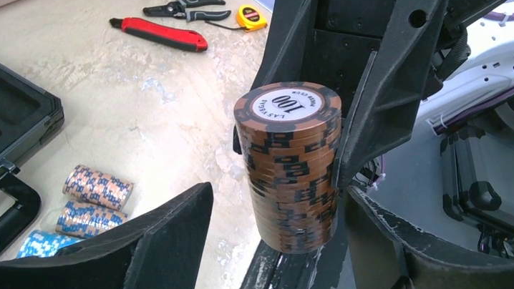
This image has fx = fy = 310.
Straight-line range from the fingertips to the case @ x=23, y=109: 40.1 centimeters.
